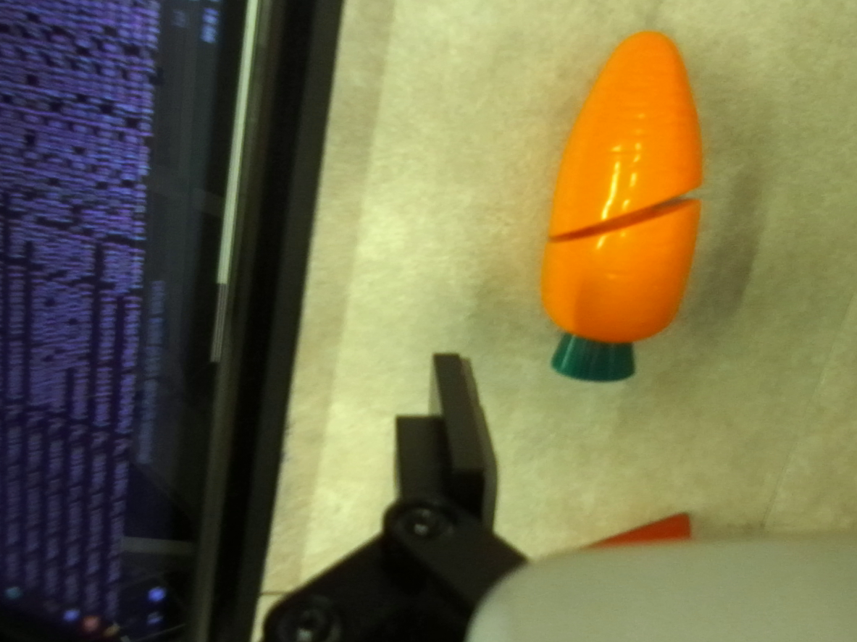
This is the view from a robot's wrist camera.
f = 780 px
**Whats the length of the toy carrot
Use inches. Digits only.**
3.3

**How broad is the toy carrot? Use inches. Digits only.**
1.3

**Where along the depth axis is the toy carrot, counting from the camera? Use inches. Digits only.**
7.1

